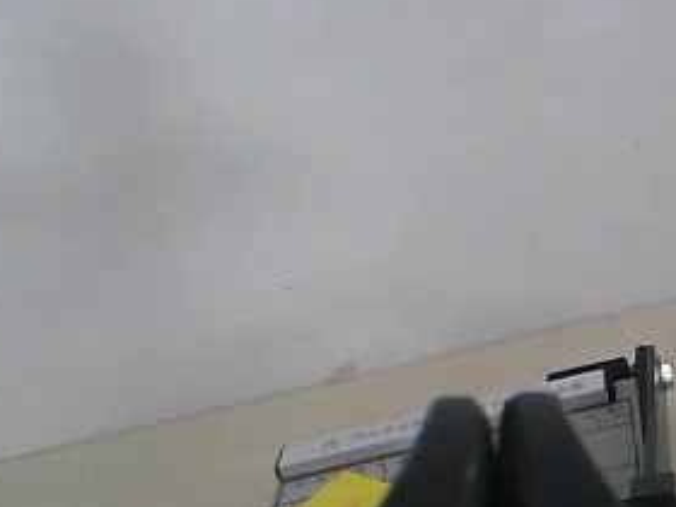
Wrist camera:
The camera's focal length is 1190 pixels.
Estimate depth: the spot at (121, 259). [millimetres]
740
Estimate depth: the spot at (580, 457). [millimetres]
102
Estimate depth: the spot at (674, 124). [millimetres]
632
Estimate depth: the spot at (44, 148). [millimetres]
715
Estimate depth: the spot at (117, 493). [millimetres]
728
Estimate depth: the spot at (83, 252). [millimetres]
743
